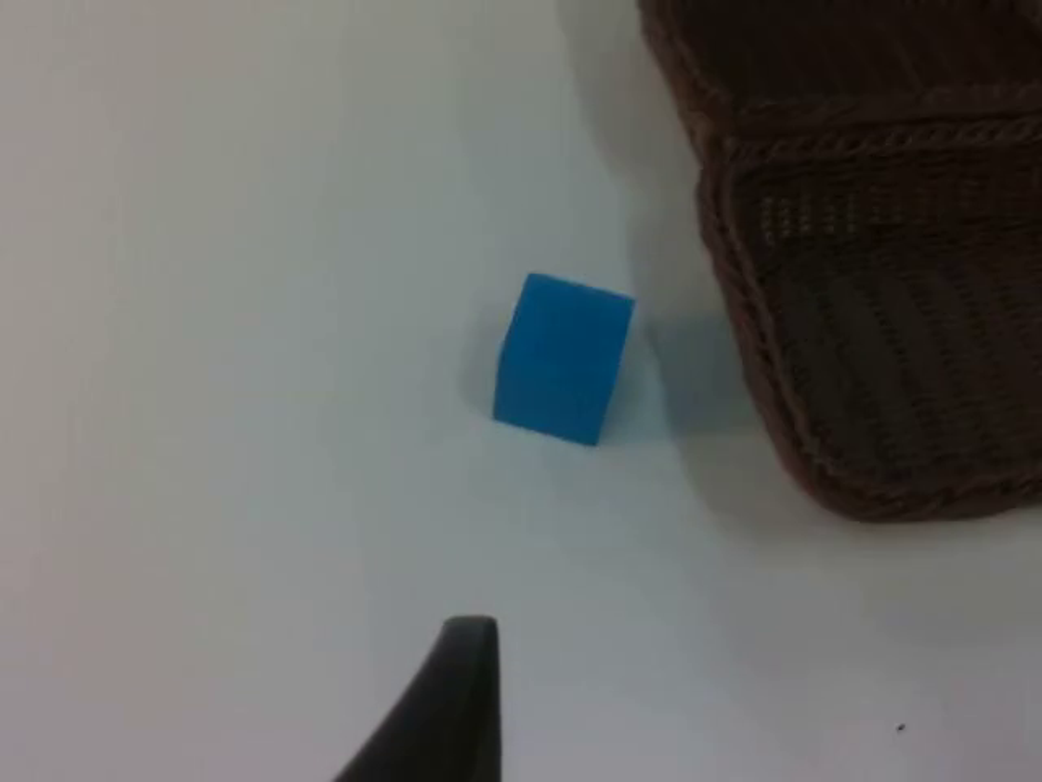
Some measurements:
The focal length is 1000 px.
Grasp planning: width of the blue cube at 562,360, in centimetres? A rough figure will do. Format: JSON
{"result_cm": 5}
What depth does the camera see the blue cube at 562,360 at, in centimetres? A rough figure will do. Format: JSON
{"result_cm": 41}
